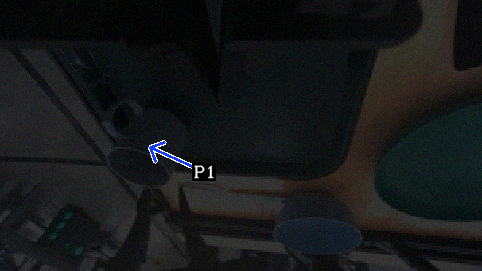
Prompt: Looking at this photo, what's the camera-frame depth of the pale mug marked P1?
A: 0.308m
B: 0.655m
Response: A

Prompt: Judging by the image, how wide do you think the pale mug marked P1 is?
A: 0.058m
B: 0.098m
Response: B

